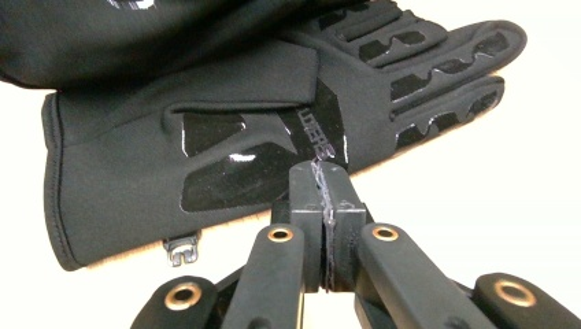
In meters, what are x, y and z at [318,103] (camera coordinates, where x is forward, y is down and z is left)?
(0.148, -0.030, -0.014)

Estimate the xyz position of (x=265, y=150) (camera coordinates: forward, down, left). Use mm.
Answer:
(134, -6, 11)

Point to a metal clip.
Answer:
(181, 251)

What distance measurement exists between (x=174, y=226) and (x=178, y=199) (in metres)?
0.011

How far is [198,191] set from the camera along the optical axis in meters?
0.127

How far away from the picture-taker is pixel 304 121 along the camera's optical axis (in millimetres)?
143

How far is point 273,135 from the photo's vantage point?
0.454ft

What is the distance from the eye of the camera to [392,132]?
0.137 metres

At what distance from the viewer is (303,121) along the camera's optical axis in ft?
0.469

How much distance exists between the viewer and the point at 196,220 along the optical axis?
12.4cm

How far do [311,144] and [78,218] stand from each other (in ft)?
0.344

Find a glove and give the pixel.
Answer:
(226, 129)

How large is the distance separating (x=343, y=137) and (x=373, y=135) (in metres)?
0.014

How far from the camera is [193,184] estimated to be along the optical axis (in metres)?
0.128

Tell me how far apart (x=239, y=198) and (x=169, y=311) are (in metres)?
0.079

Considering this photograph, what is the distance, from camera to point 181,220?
124mm
